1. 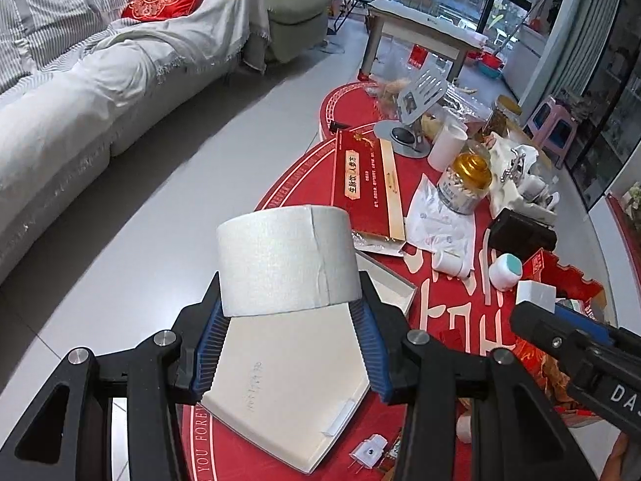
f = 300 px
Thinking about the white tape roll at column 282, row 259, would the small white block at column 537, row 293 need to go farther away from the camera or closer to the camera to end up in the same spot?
closer
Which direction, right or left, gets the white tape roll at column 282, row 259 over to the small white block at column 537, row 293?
right
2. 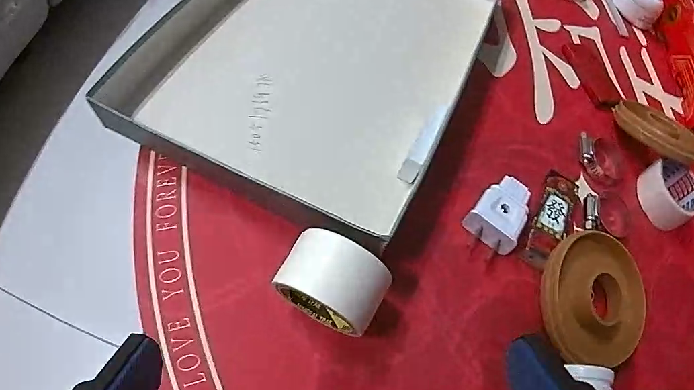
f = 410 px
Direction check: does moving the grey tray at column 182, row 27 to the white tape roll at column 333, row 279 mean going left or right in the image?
right
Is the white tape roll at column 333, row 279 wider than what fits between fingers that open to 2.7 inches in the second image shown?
nope
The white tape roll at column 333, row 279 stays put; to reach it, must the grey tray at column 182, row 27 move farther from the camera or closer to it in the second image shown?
closer
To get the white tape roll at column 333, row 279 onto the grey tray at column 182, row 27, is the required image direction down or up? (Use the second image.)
up
